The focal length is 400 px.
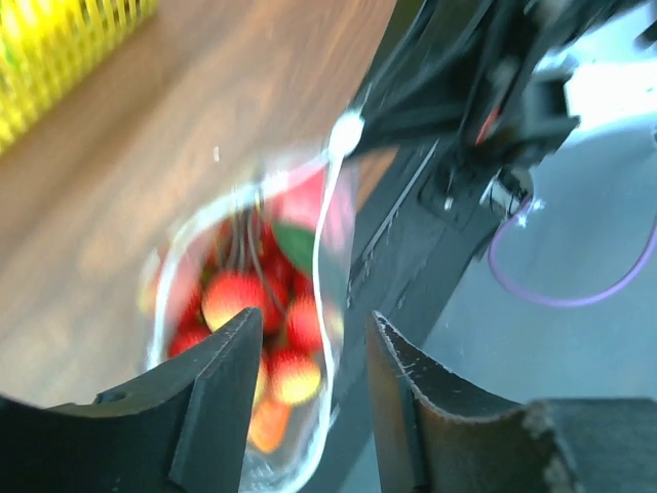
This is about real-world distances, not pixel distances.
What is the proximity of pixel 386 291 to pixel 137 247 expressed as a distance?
0.268 m

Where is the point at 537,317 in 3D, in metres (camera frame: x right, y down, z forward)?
(0.262, 0.088, 0.514)

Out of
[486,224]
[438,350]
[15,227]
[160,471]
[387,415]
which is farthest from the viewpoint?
[486,224]

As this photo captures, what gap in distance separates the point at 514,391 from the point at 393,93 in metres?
0.431

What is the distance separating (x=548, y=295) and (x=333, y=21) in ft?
1.464

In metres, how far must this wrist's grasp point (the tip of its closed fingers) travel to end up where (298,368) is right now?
0.109

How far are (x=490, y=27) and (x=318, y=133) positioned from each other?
12.15 inches

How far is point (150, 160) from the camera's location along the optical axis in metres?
0.408

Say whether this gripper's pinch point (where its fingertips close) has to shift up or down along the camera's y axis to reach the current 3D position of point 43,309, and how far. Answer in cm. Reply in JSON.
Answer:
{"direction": "down", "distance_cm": 3.1}

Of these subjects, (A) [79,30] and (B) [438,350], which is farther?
(B) [438,350]

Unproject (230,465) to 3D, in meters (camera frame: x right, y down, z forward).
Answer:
(-0.027, 0.056, 0.102)

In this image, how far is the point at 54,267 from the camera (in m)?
0.370

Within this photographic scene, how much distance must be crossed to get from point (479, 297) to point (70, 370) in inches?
17.52

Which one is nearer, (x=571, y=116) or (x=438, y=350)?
(x=571, y=116)

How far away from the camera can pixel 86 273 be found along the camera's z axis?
0.378 meters

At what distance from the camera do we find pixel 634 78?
14.27 inches

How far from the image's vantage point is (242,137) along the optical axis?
43.9 cm

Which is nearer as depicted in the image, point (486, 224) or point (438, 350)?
point (438, 350)

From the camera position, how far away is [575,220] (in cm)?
55.4

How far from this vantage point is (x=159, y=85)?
1.377 ft

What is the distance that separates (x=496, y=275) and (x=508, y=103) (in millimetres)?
336

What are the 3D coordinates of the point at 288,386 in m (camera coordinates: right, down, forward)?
(-0.028, 0.083, 0.244)

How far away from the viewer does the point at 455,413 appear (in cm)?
6.6

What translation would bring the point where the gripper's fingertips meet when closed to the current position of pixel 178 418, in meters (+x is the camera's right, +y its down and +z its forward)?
(-0.017, 0.003, -0.084)

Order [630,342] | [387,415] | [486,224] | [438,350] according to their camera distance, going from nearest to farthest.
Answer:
1. [387,415]
2. [438,350]
3. [486,224]
4. [630,342]

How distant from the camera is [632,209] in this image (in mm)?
589

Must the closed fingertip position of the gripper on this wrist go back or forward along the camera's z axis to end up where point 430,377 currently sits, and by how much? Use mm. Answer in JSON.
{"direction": "back", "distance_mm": 58}
